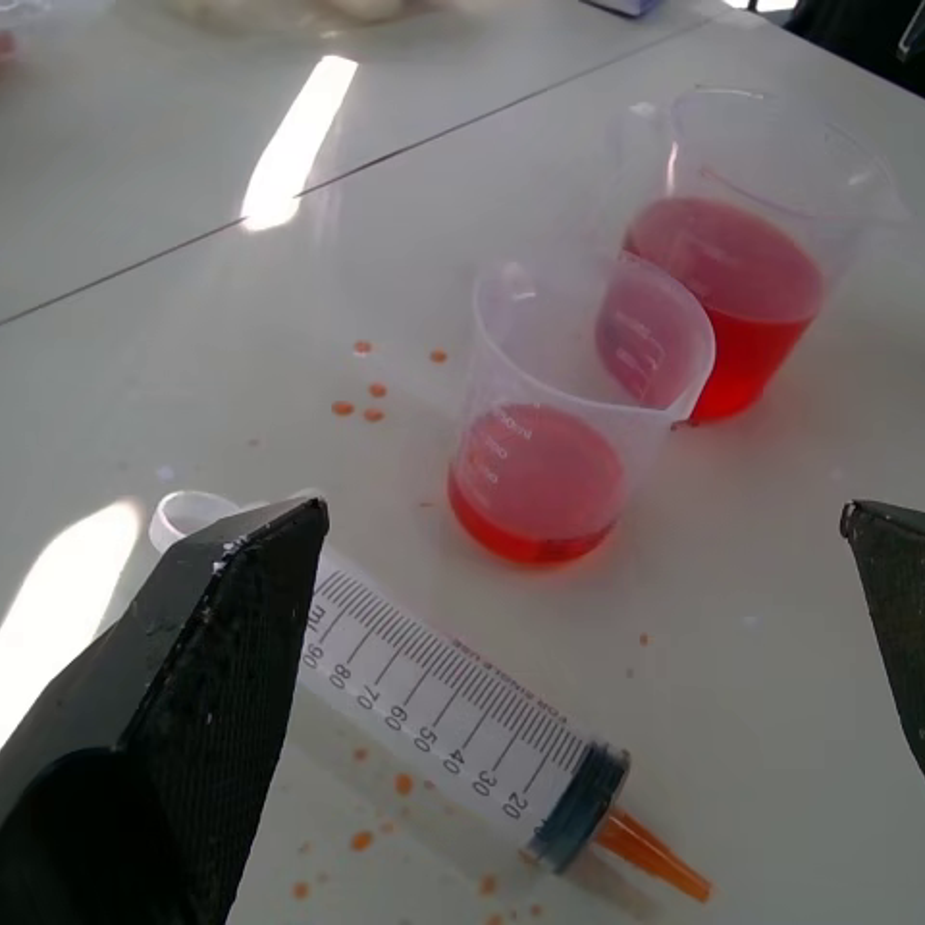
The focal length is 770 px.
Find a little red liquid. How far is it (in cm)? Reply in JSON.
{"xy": [536, 476], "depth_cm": 24.5}
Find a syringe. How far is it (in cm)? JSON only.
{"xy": [502, 752], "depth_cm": 19.7}
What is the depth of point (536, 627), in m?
0.26
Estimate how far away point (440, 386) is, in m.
0.32
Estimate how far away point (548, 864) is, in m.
0.21
